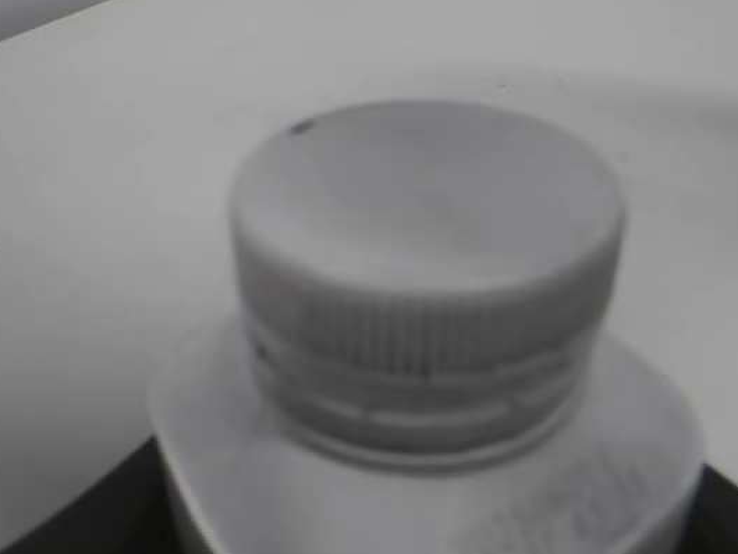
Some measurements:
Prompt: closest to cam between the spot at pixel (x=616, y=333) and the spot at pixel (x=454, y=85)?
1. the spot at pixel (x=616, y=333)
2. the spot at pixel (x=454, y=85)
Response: 1.

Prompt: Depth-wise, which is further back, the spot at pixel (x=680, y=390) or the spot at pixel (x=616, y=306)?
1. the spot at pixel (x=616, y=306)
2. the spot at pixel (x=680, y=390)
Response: 1.

